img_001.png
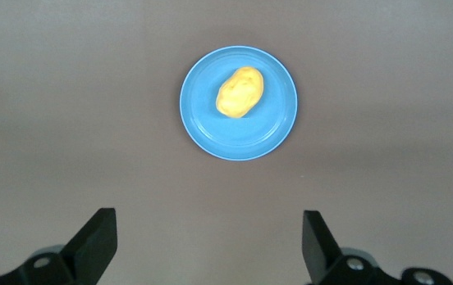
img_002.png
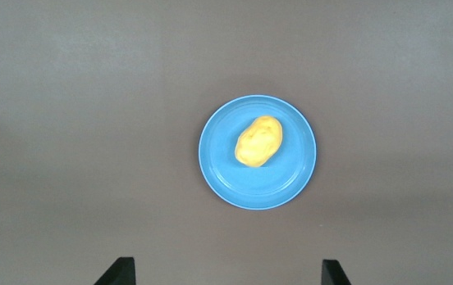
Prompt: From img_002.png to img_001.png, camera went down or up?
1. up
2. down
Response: 2. down

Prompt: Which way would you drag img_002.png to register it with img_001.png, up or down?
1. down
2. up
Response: 2. up

